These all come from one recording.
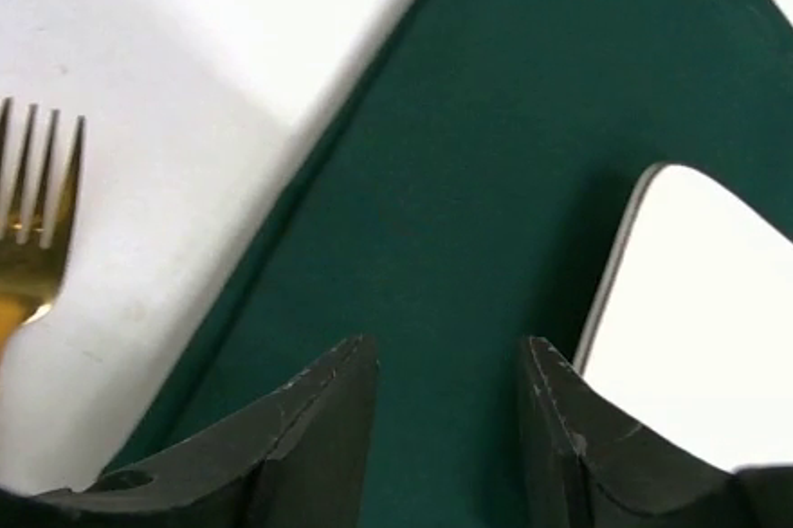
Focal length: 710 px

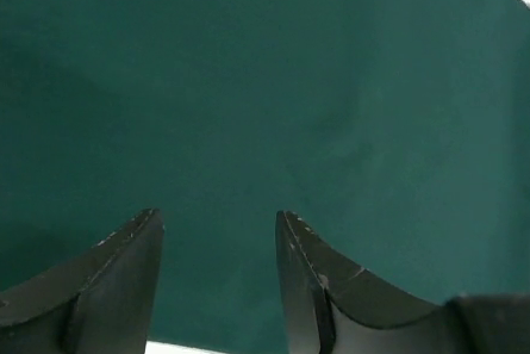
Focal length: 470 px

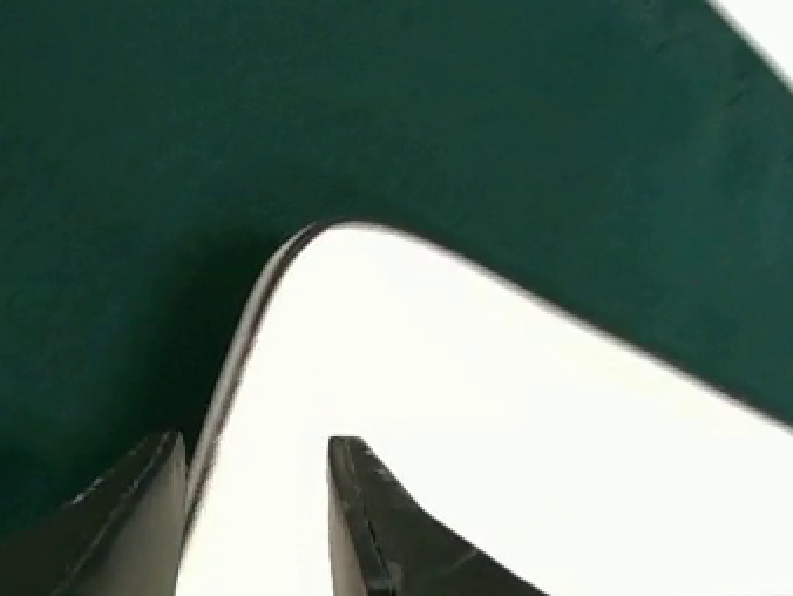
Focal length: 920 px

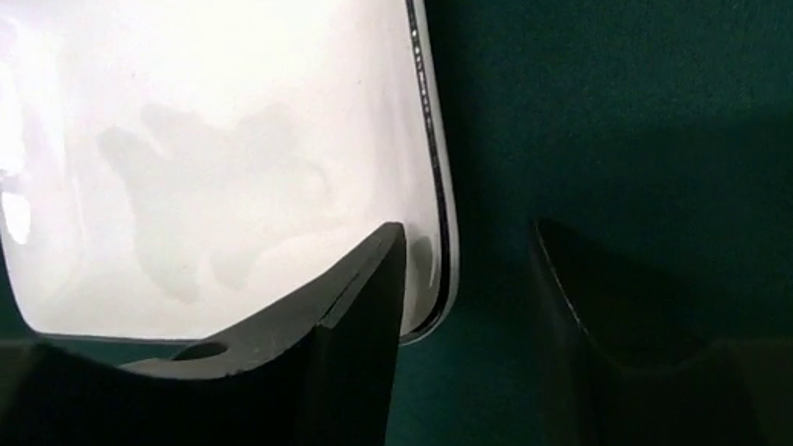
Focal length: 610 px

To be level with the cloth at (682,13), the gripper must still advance 24 millimeters.
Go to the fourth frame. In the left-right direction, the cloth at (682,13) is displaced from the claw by 47 millimeters to the right.
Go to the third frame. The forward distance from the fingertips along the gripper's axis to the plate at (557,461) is 43 millimeters.
